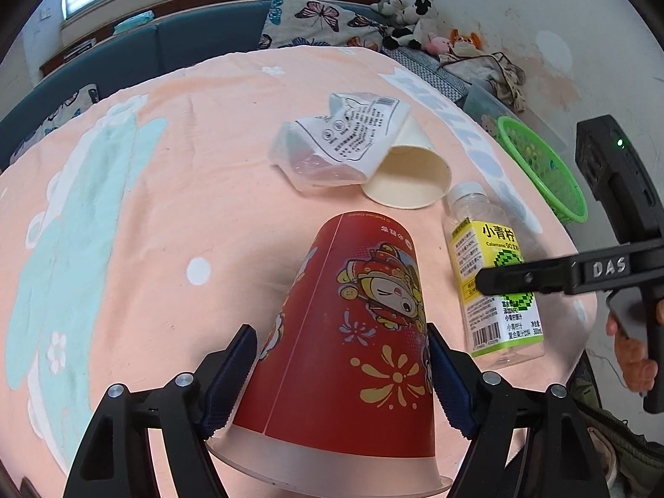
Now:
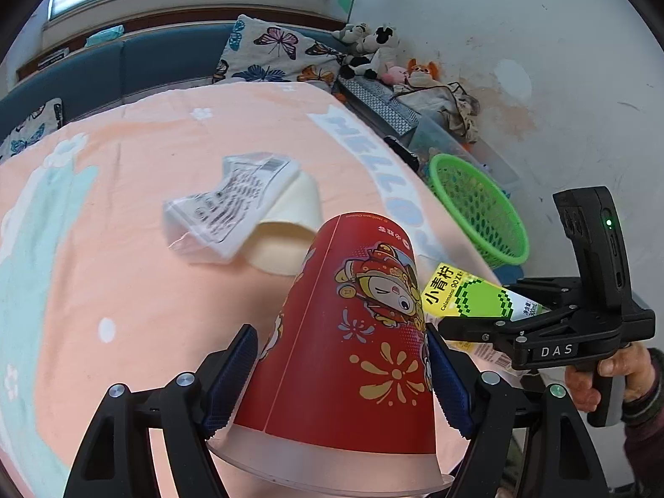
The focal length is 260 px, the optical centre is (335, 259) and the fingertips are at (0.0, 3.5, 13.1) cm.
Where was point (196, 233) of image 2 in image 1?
[325, 154]
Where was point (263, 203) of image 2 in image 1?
[390, 130]
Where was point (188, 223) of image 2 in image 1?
[316, 144]
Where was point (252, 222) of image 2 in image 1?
[386, 145]
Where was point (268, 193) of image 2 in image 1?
[392, 123]
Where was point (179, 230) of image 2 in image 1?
[305, 150]
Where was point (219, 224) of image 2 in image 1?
[347, 147]
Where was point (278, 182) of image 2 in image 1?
[398, 115]
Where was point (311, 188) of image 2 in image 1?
[419, 127]
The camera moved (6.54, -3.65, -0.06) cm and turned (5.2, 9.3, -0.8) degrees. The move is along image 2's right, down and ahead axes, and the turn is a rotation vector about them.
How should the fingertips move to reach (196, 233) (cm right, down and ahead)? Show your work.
Match in image 1: (325, 154)
Lens distortion: too large to triangulate
Depth ≈ 16.2 cm
Right of the camera ≈ -9.7 cm
Down from the camera ≈ -1.8 cm
From the fingertips = (right, down, depth) - fingertips = (-9.7, -1.8, 16.2) - (0.0, 3.5, 13.1) = (-9.7, -5.3, 3.1) cm
If I closed now, would that point be between the fingertips? no
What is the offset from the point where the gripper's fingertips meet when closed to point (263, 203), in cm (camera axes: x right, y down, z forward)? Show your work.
Match in image 1: (390, 130)
Lens distortion: too large to triangulate
Depth ≈ 18.1 cm
Right of the camera ≈ -5.2 cm
Down from the camera ≈ -4.1 cm
From the fingertips = (right, down, depth) - fingertips = (-5.2, -4.1, 18.1) - (0.0, 3.5, 13.1) = (-5.2, -7.6, 5.0) cm
If I closed now, would that point be between the fingertips? no
